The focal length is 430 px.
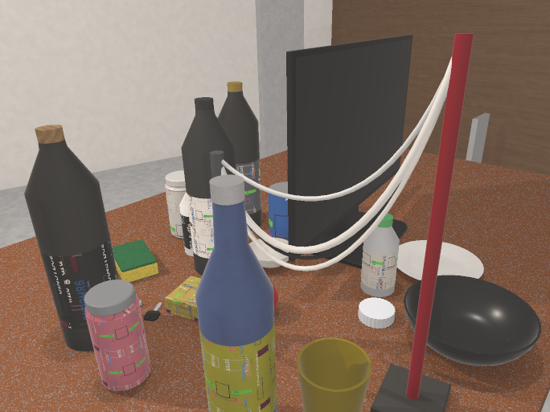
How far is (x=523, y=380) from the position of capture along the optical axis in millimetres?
548

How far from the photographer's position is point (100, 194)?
57.6cm

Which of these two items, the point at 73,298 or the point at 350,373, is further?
the point at 73,298

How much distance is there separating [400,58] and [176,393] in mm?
762

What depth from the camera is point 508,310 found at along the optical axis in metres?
0.626

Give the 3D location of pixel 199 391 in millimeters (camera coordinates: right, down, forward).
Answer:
(-95, 234, 547)

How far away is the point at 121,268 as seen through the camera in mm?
765

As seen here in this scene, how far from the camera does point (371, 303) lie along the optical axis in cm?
67.5

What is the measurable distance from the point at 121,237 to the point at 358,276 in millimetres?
512

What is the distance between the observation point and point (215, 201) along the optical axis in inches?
14.72

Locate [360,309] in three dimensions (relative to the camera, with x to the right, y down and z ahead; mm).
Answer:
(132, 159, 663)

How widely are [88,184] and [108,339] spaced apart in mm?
193

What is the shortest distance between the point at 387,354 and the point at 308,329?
0.394 ft

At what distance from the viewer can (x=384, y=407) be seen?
498 millimetres

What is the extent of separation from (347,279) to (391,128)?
38.2 centimetres

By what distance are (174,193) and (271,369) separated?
517 millimetres

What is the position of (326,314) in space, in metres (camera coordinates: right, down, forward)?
(0.082, 0.171, 0.681)

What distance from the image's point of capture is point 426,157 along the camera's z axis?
55.72 inches

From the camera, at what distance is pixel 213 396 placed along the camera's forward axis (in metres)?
0.444
